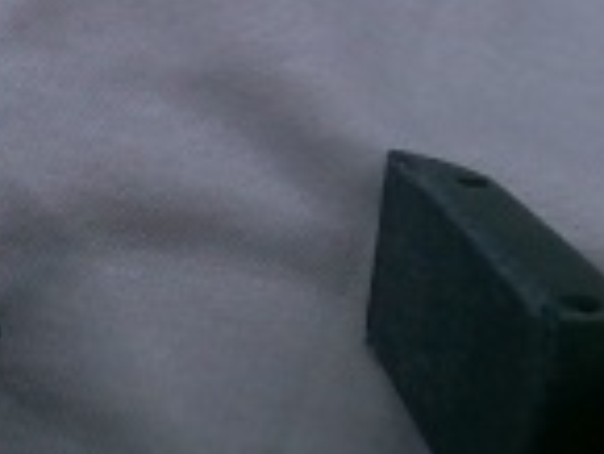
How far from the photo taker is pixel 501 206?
0.289 feet

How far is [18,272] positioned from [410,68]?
0.055 meters

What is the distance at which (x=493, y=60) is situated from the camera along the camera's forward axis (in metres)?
0.121

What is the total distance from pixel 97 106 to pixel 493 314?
0.165 feet

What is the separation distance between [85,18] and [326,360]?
51 mm

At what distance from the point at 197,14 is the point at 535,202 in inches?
1.75

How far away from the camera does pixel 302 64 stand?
108mm

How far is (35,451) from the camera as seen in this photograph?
8.5cm

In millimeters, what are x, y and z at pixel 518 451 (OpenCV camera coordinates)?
(16, 17, 76)

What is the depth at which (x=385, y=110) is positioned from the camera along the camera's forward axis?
4.28 inches

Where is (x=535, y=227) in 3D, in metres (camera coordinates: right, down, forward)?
(0.019, 0.000, 0.084)

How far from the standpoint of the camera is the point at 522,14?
0.128 metres

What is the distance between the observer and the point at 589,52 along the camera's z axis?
12.5 cm

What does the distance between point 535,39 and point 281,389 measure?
6.1cm

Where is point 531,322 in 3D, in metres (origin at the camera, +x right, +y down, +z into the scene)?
(0.016, 0.007, 0.073)

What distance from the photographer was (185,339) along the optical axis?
0.305 feet

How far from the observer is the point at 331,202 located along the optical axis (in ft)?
0.336

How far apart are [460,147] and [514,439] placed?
0.138 feet
